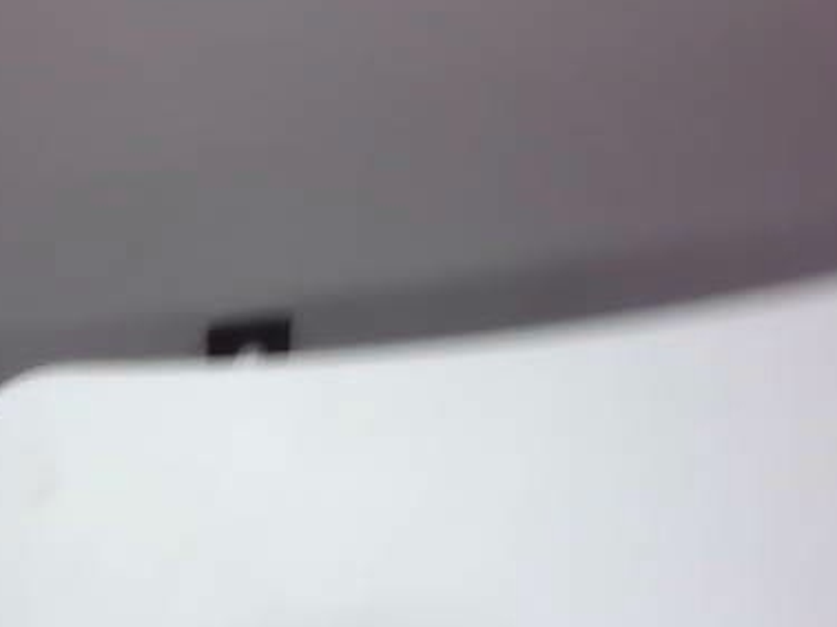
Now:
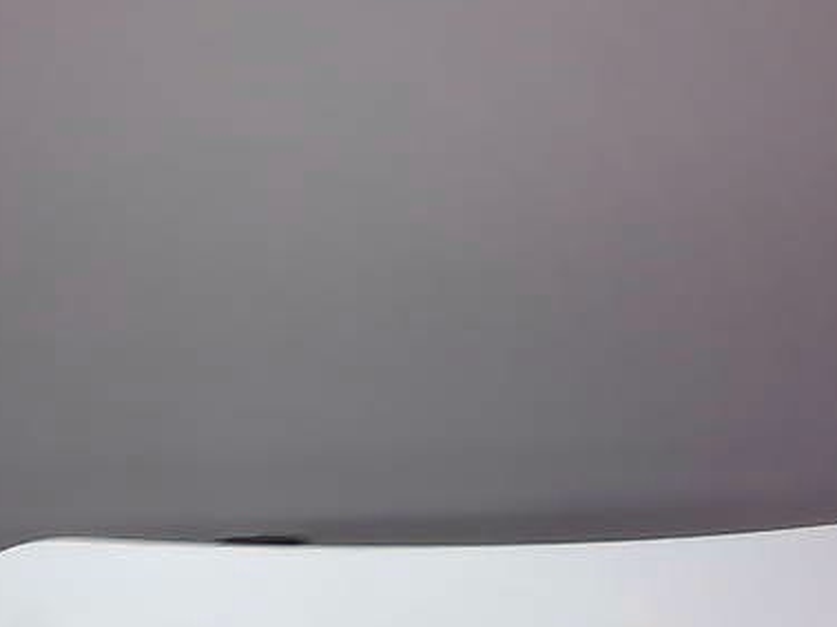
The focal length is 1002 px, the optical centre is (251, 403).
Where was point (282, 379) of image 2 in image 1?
[259, 166]
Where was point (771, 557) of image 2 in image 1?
[720, 333]
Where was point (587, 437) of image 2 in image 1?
[565, 195]
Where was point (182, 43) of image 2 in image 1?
out of view
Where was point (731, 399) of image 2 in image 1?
[709, 146]
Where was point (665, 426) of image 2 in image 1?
[642, 178]
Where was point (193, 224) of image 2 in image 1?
[154, 15]
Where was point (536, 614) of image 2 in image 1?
[499, 409]
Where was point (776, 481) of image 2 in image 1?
[750, 221]
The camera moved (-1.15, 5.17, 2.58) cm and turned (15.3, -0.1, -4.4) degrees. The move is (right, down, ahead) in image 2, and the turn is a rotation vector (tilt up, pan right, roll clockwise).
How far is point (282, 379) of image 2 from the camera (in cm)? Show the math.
Same point in image 1: (259, 166)
Lens distortion: small
Without the rotation = (259, 166) rotated by (-15.3, 0.1, 4.4) degrees = (268, 439)
Shift in y = 439 - 379 = 60 px
Pixels from centre = 439 - 403 = 36 px
Depth = (focal length * move down - pixels from centre * move ahead) / shift = (1002 * 5.17 - 36 * 2.58) / 60 = (5180.34 - 92.88) / 60 = 5087.46 / 60 = 84.8 cm
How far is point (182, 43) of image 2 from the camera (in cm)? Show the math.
Same point in image 1: out of view, so can't triangulate
Depth by eye ≈ 68.5 cm
